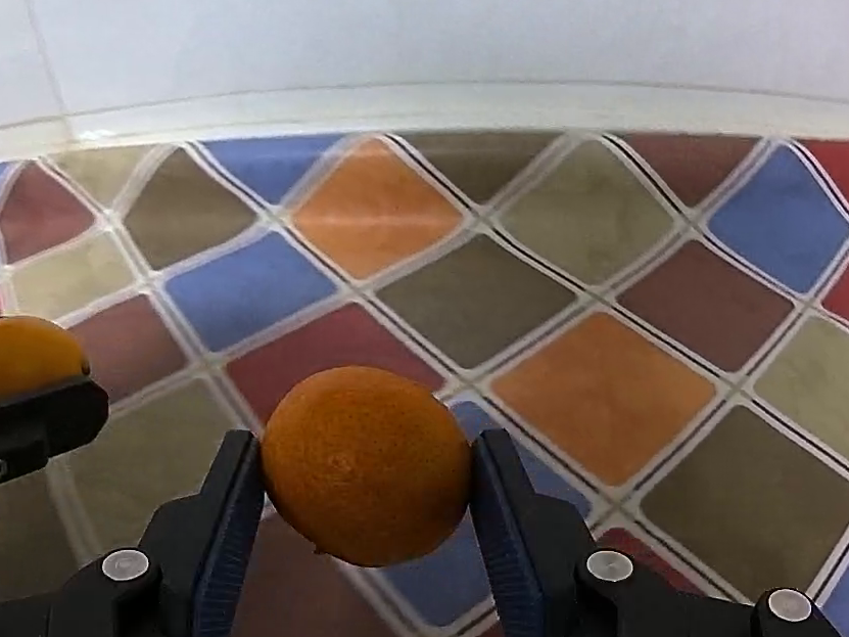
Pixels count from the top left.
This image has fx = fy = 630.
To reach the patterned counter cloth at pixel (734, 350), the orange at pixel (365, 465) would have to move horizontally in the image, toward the right.
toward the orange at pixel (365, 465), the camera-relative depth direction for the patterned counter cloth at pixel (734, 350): closer
